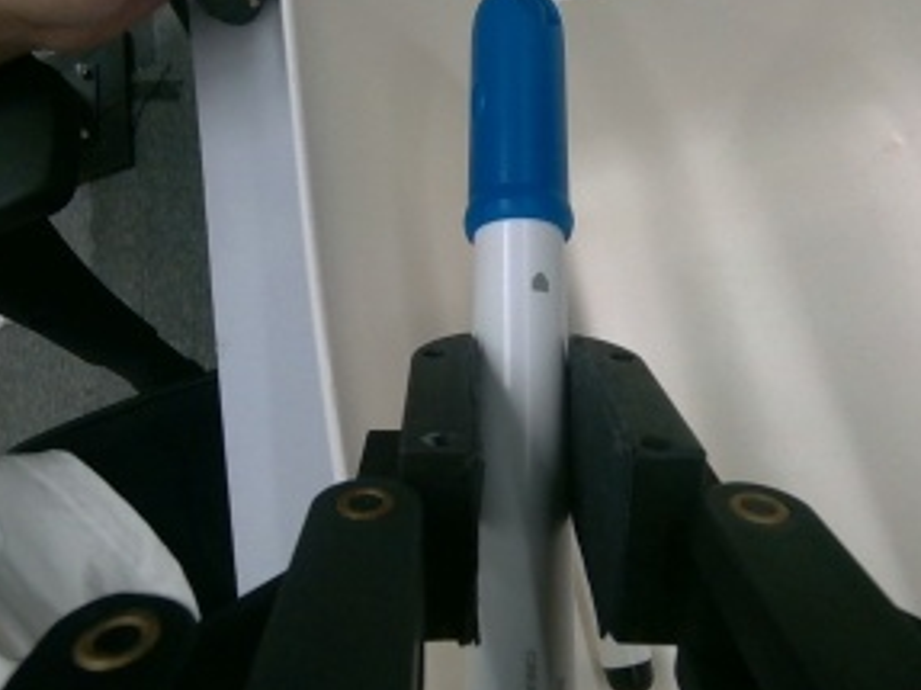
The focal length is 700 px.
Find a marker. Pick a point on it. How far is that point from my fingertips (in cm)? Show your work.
Where the fingertips would meet: at (507, 381), depth ≈ 11.2 cm
Marker: at (521, 685), depth ≈ 8.4 cm
Forward = object depth - fingertip depth = 8.4 - 11.2 = -2.8 cm
Right of the fingertips ≈ 0.0 cm
Down from the fingertips ≈ 3.5 cm
Total distance = sqrt(forward^2 + right^2 + down^2) = sqrt((-2.8)^2 + 0.0^2 + 3.5^2) = 4.5 cm
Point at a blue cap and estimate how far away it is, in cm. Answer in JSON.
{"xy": [521, 190], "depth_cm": 10.5}
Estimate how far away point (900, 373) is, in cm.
21.4
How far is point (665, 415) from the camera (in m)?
0.08
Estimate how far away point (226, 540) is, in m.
0.38
